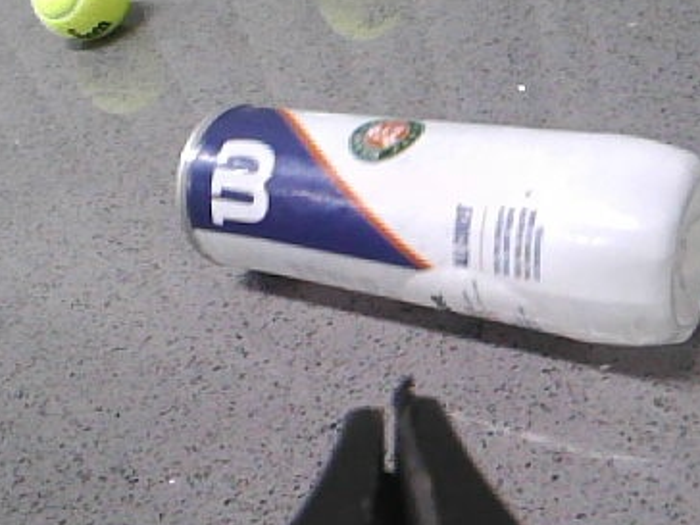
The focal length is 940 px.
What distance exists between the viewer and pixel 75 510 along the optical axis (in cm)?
37.0

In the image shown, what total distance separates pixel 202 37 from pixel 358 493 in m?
0.591

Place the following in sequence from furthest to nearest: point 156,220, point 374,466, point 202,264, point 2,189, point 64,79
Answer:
point 64,79 → point 2,189 → point 156,220 → point 202,264 → point 374,466

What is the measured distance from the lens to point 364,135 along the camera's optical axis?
35.7 centimetres

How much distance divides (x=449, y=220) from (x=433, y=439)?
0.745 feet

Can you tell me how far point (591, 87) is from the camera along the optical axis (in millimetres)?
472

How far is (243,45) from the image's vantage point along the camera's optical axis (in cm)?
62.2

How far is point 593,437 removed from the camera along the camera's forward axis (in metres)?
0.324

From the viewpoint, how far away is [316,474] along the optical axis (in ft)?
1.142

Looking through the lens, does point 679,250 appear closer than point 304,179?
Yes

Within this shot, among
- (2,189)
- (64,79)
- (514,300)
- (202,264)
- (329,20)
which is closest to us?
(514,300)

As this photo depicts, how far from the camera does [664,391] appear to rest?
0.328 metres

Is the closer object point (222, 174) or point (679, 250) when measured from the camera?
point (679, 250)

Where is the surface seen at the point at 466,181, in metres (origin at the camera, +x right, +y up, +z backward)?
(0.040, 0.028, -0.326)

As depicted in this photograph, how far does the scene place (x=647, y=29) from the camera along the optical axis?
49.5 centimetres

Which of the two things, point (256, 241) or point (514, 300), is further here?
point (256, 241)

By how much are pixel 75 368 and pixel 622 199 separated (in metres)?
0.256

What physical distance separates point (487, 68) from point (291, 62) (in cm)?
13.4

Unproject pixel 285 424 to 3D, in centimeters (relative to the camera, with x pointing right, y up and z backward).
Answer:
(-2.5, -6.2, -36.9)

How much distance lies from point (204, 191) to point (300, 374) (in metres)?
0.083

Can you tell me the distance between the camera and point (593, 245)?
0.297 metres

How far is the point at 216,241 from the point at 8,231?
0.647 feet

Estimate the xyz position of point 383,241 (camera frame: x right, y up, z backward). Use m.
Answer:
(0.012, 0.008, -0.341)
